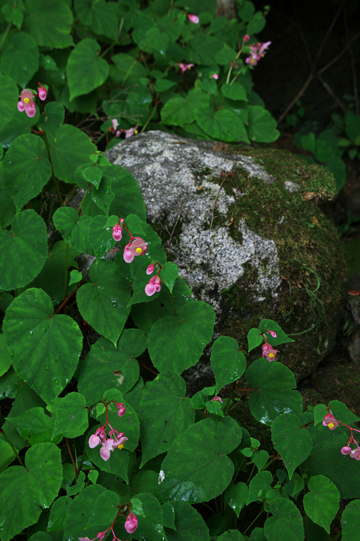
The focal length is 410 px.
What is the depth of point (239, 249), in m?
0.580
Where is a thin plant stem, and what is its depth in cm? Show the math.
Pixel: (52, 169)
Endpoints: (44, 132), (61, 204)
Apparent span = √((61 − 44)² + (204 − 132)²) = 74 px
True span ≈ 10.8 cm
Depth = focal length × true span / apparent span = 410 × 10.8 / 74 = 59.8 cm
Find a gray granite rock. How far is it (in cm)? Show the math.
Pixel: (245, 237)
Endpoints: (155, 131), (332, 344)
Apparent span = √((332 − 155)² + (344 − 131)²) = 277 px
True span ≈ 40.6 cm
Depth = focal length × true span / apparent span = 410 × 40.6 / 277 = 60.1 cm
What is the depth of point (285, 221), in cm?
62.1
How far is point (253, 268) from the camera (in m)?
0.577
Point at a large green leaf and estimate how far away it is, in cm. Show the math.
Pixel: (164, 414)
Endpoints: (142, 465), (174, 372)
Apparent span = √((174 − 142)² + (465 − 372)²) = 98 px
True span ≈ 11.5 cm
Depth = focal length × true span / apparent span = 410 × 11.5 / 98 = 48.1 cm
